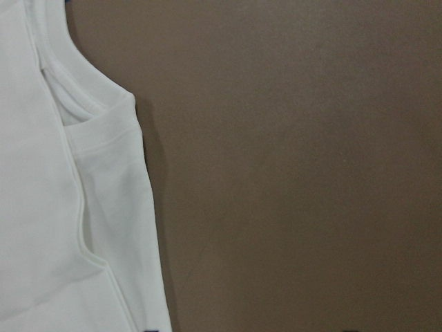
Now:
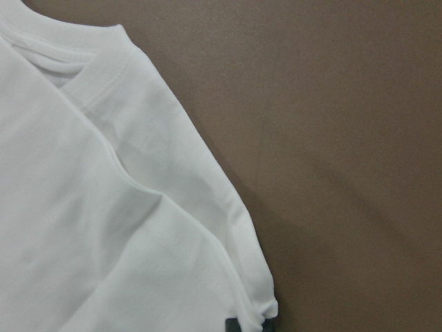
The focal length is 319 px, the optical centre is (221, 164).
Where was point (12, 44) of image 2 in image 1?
[44, 67]
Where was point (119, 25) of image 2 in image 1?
[132, 94]
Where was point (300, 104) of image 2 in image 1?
[248, 239]
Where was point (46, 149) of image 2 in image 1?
[35, 176]
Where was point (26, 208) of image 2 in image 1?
[3, 218]
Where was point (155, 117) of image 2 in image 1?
[127, 192]
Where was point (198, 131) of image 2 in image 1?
[157, 220]
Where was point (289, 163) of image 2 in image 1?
[216, 286]
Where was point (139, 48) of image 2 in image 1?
[142, 121]
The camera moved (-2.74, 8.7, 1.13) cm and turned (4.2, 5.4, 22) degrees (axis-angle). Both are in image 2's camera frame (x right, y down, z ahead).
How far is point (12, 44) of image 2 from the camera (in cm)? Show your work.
Match in image 1: (44, 67)
Lens distortion: small
With the camera's turn undone = (44, 67) rotated by (-4.2, -5.4, -22) degrees = (-15, 169)
Shift in y = 169 - 44 = 125 px
Pixels from centre = 169 - 164 = 5 px
Depth = (focal length × move down - pixels from centre × move ahead) / shift = (319 × 8.7 - 5 × 1.13) / 125 = (2775.3 - 5.65) / 125 = 2769.65 / 125 = 22.2 cm
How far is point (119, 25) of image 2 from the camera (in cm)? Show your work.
Match in image 1: (132, 94)
Lens distortion: small
With the camera's turn undone = (132, 94) rotated by (-4.2, -5.4, -22) degrees = (84, 161)
Shift in y = 161 - 25 = 136 px
Pixels from centre = 161 - 164 = -3 px
Depth = (focal length × move down - pixels from centre × move ahead) / shift = (319 × 8.7 - (-3) × 1.13) / 136 = (2775.3 - (-3.39)) / 136 = 2778.69 / 136 = 20.4 cm
